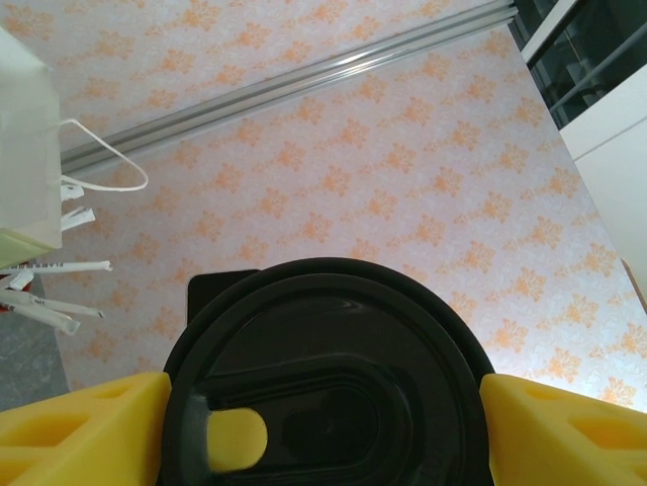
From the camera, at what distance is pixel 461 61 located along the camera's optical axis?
731 millimetres

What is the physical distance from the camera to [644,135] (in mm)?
1805

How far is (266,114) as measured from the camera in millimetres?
740

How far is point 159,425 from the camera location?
0.09 m

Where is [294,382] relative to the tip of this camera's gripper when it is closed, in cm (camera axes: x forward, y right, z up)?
(0.0, -0.7, 0.2)

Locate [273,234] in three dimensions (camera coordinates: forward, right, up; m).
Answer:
(0.712, -0.081, 0.017)

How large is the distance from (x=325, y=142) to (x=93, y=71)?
37.7 centimetres

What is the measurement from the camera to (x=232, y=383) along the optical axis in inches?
3.66

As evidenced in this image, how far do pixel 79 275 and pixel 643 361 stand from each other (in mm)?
986

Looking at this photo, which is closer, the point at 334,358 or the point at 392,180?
the point at 334,358

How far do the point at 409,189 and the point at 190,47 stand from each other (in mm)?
420

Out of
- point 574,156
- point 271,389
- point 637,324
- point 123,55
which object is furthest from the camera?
point 574,156

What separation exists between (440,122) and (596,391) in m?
0.53

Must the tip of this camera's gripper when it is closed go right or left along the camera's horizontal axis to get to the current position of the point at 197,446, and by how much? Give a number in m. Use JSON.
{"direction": "left", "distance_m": 0.028}

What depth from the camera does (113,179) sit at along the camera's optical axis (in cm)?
73.9

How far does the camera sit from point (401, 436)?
0.288 ft

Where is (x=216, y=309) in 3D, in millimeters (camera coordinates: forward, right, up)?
(103, -26, -17)

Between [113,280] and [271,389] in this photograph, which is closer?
[271,389]

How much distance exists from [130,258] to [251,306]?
2.285 ft

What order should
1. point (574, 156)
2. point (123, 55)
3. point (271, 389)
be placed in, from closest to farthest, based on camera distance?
point (271, 389)
point (123, 55)
point (574, 156)

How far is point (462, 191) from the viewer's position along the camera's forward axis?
704 mm

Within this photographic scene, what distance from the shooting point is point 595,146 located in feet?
6.75

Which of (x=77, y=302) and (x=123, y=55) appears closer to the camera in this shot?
(x=123, y=55)

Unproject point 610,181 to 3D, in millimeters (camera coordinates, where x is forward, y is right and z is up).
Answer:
(2031, 1504, 320)

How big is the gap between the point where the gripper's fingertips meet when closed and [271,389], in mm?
12

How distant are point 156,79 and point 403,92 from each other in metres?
0.43

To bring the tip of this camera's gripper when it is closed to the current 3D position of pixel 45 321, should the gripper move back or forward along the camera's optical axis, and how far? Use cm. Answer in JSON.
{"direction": "forward", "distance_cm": 31.8}
